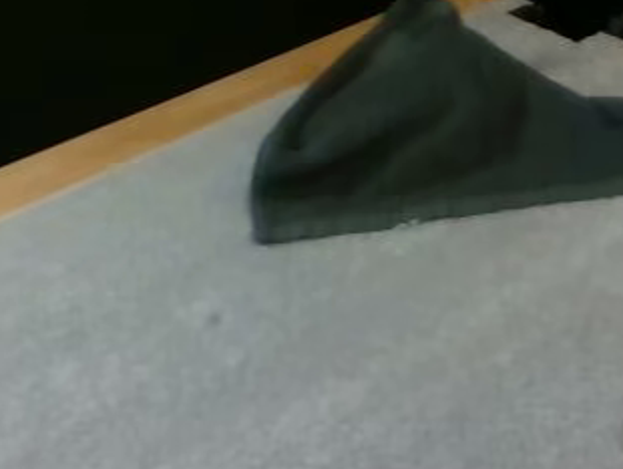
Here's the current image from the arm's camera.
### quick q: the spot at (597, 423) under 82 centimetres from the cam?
Yes.

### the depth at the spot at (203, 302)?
61.8 centimetres.

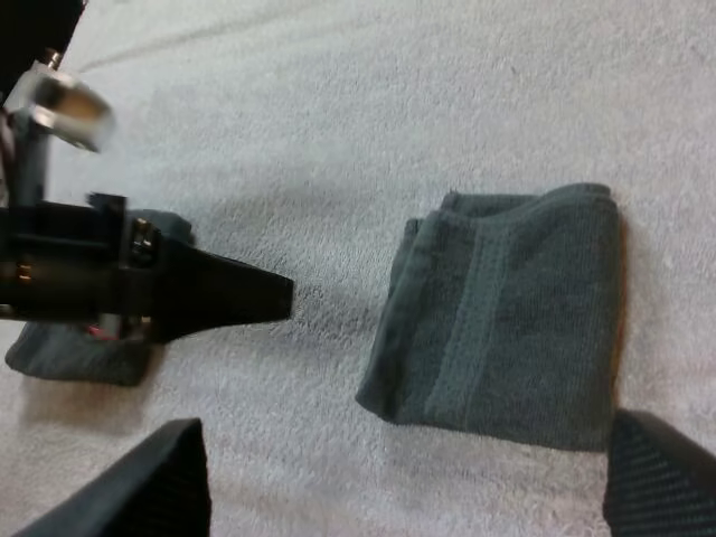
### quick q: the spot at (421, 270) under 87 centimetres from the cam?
Yes.

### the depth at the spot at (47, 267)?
30.0 centimetres.

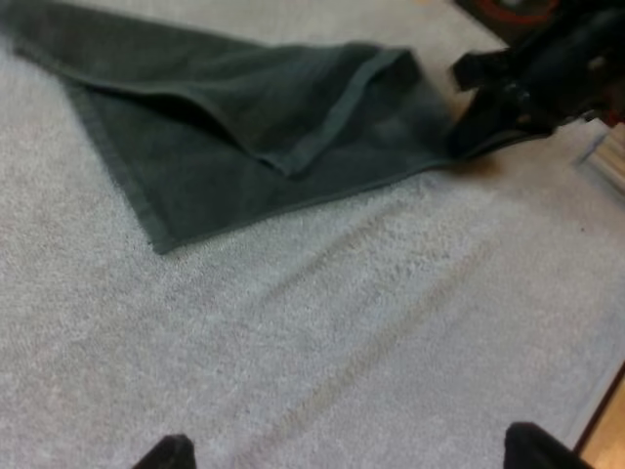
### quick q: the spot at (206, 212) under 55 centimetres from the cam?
Yes.

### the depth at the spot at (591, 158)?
53.5 centimetres.

